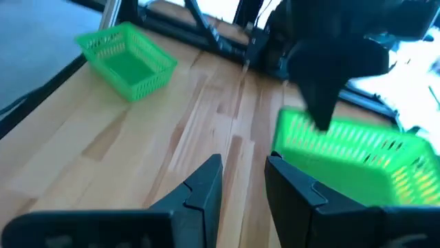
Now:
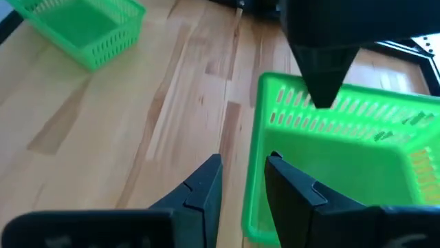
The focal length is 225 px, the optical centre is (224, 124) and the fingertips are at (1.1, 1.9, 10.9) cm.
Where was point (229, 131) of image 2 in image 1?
[233, 157]
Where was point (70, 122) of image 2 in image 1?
[113, 139]
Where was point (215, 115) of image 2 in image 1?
[222, 144]
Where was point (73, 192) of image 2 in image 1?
[110, 191]
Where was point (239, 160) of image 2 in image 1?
[240, 179]
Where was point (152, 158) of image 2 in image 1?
[173, 171]
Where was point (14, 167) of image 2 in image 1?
[69, 168]
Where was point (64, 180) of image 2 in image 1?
[105, 182]
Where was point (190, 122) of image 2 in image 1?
[203, 147]
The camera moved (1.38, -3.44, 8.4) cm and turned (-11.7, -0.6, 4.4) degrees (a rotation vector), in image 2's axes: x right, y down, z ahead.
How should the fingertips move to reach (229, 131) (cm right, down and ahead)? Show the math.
Match in image 1: (233, 157)
Lens distortion: small
With the camera's turn undone = (233, 157) rotated by (11.7, 0.6, -4.4) degrees = (236, 110)
Parallax in y = 110 - 131 = -21 px
Pixels from centre = 110 - 124 = -14 px
Depth = (focal length * move down - pixels from centre * move ahead) / parallax = (225 * (-3.44) - (-14) * 8.4) / (-21) = (-774 - (-117.6)) / (-21) = -656.4 / (-21) = 31.3 cm
Right of the camera = (x - centre x) * depth / focal length = (229 - 224) * 31.3 / 225 = 0.7 cm
Down from the camera = (y - centre y) * depth / focal length = (131 - 124) * 31.3 / 225 = 1.0 cm
From the fingertips = (right, down, depth) - fingertips = (0.7, 1.0, 31.3) - (1.1, 1.9, 10.9) = (-0.4, -0.9, 20.4) cm
Between the fingers? no
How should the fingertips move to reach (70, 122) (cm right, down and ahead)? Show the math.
Match in image 1: (113, 139)
Lens distortion: small
With the camera's turn undone = (113, 139) rotated by (11.7, 0.6, -4.4) degrees = (115, 101)
Parallax in x = 115 - 70 = 45 px
Pixels from centre = 115 - 224 = -109 px
Depth = (focal length * move right - pixels from centre * move ahead) / parallax = (225 * 1.38 - (-109) * 8.4) / 45 = (310.5 - (-915.6)) / 45 = 1226.1 / 45 = 27.2 cm
Right of the camera ≈ -18.9 cm
Down from the camera ≈ -0.2 cm
From the fingertips = (right, down, depth) - fingertips = (-18.9, -0.2, 27.2) - (1.1, 1.9, 10.9) = (-20.0, -2.1, 16.3) cm
Between the fingers? no
